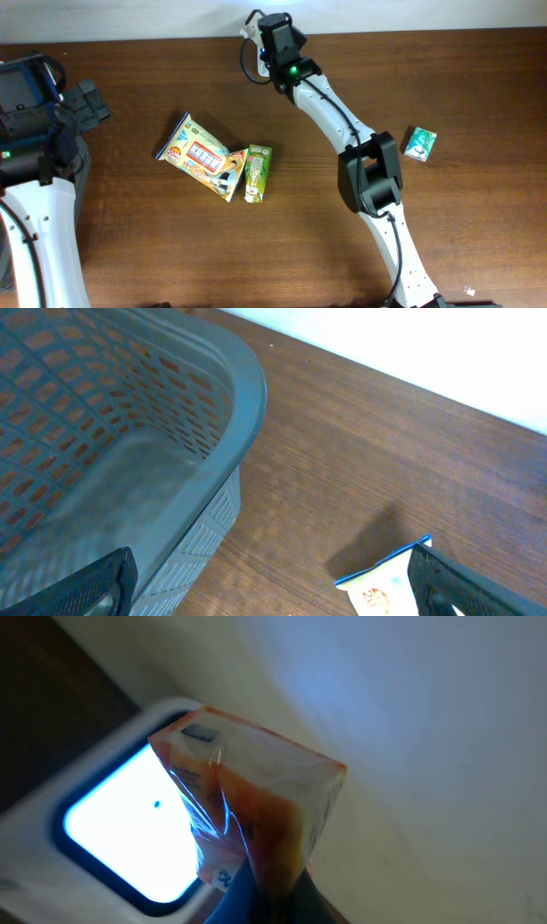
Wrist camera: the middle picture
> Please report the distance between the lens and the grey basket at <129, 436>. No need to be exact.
45 centimetres.
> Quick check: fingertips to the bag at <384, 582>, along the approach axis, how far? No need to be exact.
18 centimetres.
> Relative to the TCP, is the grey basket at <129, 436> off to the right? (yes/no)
No.
